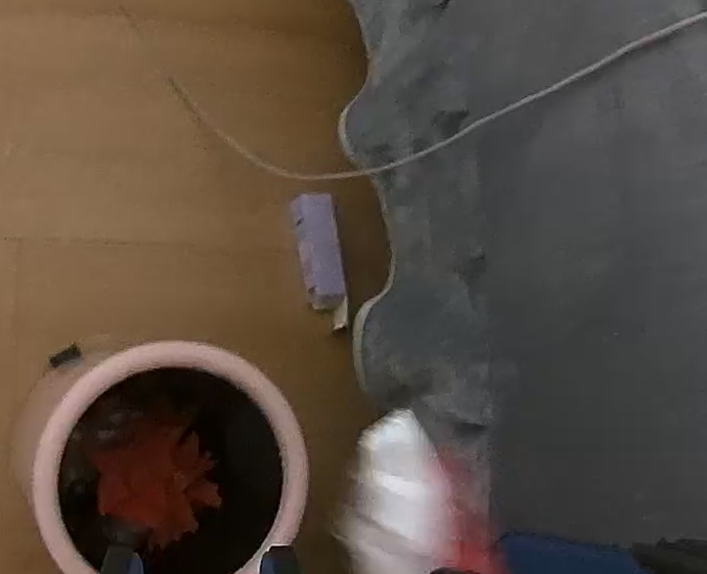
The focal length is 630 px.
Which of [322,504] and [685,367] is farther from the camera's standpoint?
[322,504]

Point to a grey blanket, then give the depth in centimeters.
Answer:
(653, 101), 31.9 centimeters

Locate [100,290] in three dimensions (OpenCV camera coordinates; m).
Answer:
(-0.240, -0.001, 0.569)

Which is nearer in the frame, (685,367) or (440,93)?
(685,367)

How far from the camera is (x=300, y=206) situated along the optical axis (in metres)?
0.683

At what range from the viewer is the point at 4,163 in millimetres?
548

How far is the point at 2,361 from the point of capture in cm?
50.9

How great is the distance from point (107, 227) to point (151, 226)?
45mm

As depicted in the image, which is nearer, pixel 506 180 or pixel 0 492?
pixel 506 180

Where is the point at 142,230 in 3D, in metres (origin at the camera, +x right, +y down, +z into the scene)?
(-0.206, -0.059, 0.602)

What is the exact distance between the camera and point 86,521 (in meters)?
0.463

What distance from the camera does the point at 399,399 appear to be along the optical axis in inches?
19.91

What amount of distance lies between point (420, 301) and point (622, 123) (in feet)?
0.723

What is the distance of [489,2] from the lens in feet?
1.423

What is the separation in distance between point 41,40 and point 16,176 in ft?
0.560

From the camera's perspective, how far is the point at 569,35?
1.208ft

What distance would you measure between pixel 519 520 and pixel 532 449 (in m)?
0.047

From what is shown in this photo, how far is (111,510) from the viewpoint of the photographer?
1.542 ft
